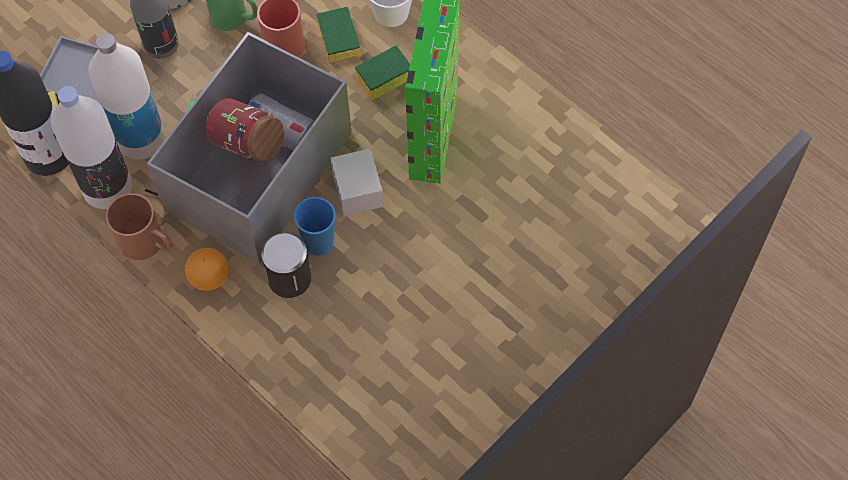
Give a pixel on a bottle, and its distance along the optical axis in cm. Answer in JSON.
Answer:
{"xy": [90, 148], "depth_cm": 240.0}

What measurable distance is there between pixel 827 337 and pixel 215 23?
1.570 m

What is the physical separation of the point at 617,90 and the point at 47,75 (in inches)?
59.12

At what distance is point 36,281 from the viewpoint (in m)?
3.433

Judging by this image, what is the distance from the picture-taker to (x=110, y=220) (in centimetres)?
249.4

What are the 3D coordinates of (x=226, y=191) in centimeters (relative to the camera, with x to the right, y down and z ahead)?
(-34.7, -8.5, 259.4)

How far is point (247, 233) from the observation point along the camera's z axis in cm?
244.4

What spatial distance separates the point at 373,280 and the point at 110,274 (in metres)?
1.123

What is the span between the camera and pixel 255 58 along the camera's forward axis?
102.40 inches

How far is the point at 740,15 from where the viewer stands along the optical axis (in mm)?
3740

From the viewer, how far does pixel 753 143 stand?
357.6cm

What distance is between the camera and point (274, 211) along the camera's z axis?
248.0 cm

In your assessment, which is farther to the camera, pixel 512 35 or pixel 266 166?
pixel 512 35

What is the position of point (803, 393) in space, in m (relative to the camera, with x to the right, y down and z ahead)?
(0.847, 0.342, 3.294)

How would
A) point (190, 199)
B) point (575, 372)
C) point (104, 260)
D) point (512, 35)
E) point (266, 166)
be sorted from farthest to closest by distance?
point (512, 35)
point (104, 260)
point (266, 166)
point (190, 199)
point (575, 372)

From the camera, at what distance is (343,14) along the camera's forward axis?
8.935 ft

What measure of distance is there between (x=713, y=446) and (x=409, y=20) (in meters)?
1.193

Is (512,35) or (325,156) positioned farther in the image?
(512,35)

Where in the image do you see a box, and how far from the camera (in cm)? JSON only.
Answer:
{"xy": [357, 182], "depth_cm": 253.3}
